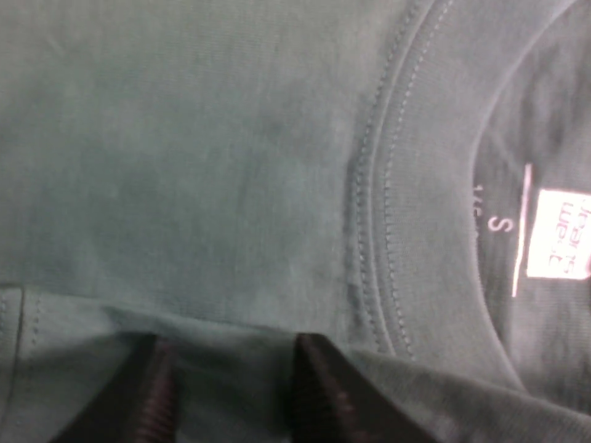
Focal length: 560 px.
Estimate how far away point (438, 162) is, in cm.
12.9
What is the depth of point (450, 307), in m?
0.128
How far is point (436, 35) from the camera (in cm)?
13.0
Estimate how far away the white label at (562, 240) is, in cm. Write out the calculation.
Physical size ≈ 2.0 cm
Endpoints: (560, 278), (566, 191)
Size in pixels = √((566 - 560)² + (278 - 191)²) = 87 px
Distance = focal length × physical size / size in pixels = 560 × 2.0 / 87 = 12.9 cm
